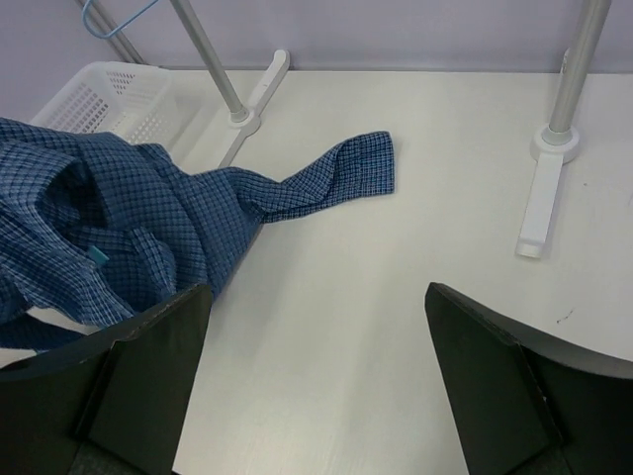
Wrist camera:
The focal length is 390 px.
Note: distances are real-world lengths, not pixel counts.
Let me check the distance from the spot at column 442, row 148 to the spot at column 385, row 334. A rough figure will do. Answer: Best guess: 12 in.
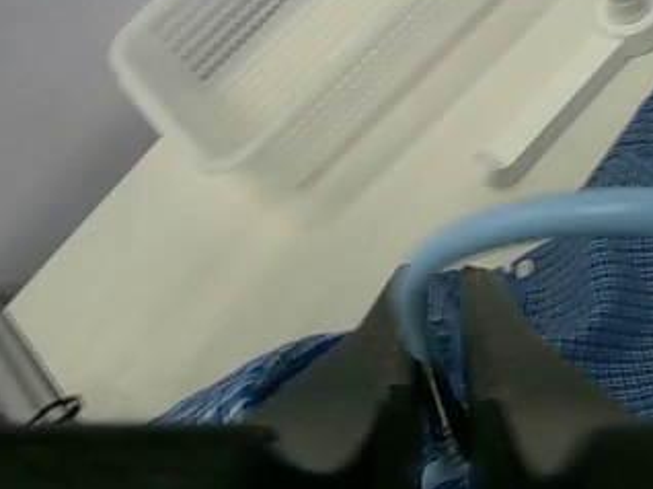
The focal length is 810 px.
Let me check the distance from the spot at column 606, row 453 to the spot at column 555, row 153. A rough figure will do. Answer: Best guess: 24 in.
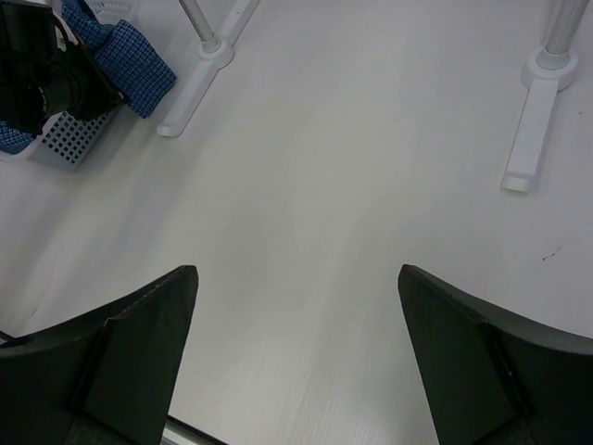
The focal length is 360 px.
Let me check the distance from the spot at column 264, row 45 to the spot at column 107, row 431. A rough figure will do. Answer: Best guess: 26 in.
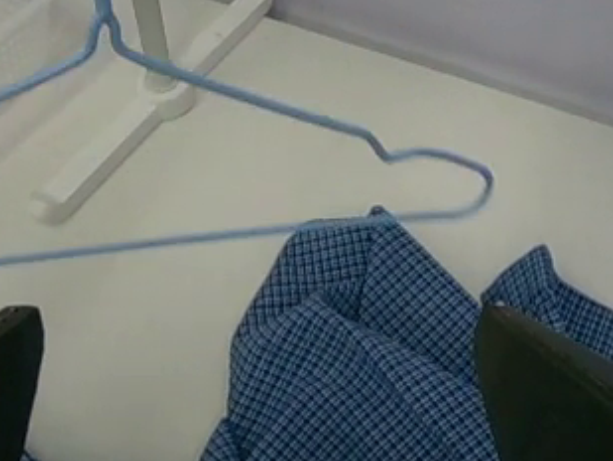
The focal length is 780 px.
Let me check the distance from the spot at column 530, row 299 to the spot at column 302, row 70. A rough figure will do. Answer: Best guess: 14 in.
